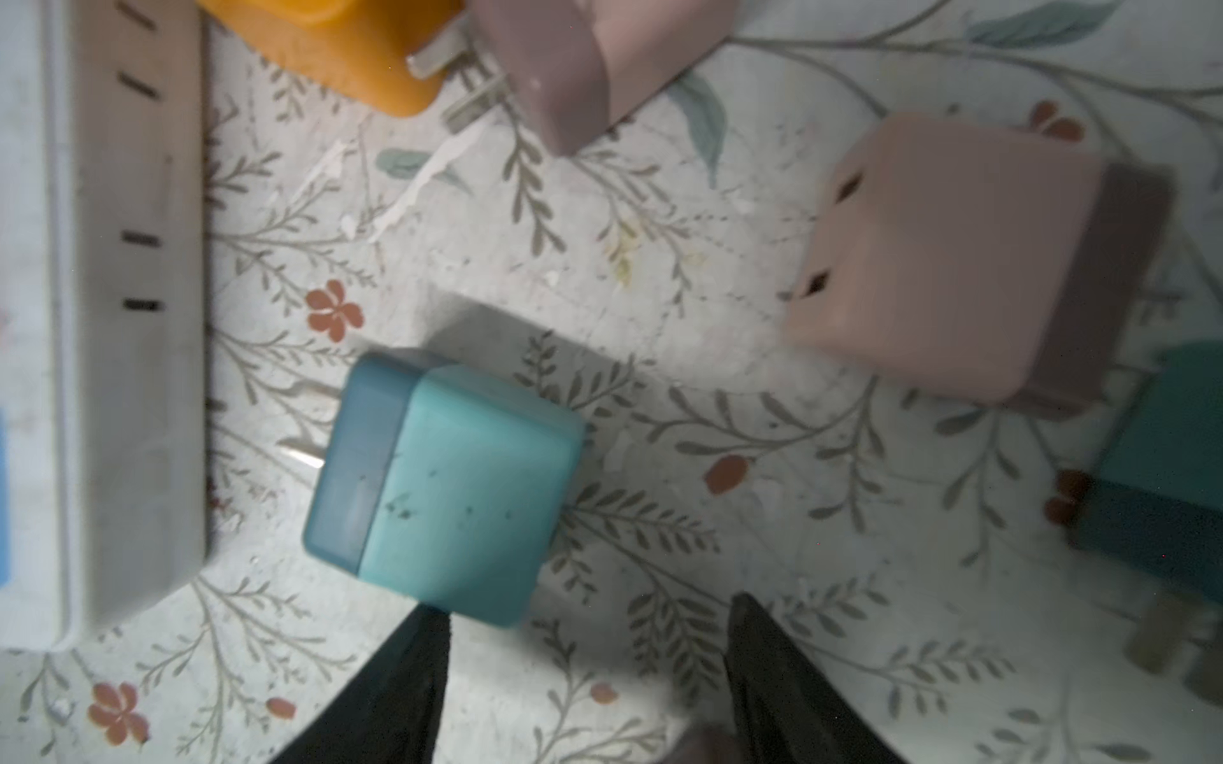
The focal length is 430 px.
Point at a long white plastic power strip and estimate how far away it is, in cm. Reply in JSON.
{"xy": [118, 330], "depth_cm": 8.8}
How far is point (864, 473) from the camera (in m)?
0.100
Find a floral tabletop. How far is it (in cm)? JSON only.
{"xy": [727, 343], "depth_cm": 10.0}
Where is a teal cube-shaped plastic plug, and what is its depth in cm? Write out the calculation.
Pixel: (450, 489)
Opposite edges: (327, 445), (557, 524)
Size in pixels = sqrt((557 - 327)^2 + (524 - 445)^2) = 243 px
True size ≈ 4.6 cm
Distance = focal length * true size / size in pixels = 430 * 4.6 / 243 = 8.1 cm
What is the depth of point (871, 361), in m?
0.077
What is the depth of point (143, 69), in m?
0.090
